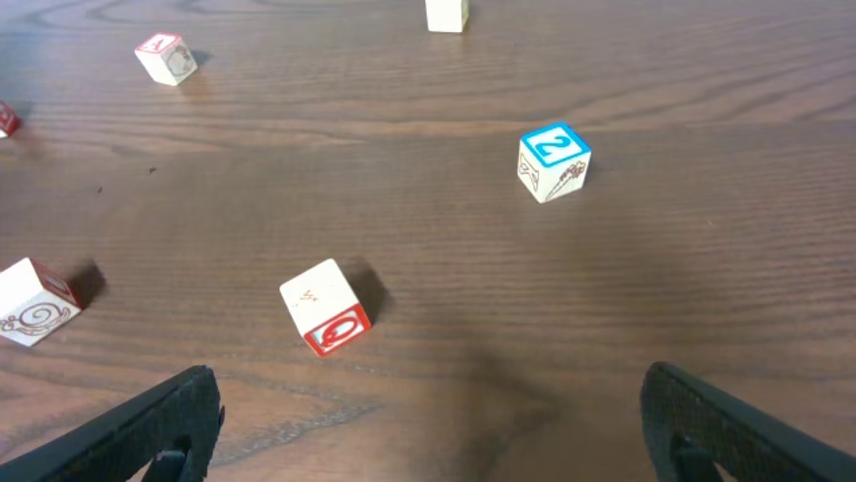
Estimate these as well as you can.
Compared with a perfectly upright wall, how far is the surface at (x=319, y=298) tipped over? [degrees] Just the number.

89

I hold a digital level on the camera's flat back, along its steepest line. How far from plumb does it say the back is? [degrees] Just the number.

54

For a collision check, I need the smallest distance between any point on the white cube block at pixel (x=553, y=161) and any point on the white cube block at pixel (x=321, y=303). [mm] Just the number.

116

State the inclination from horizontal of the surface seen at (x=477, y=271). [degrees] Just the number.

0

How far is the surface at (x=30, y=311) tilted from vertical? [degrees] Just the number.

2

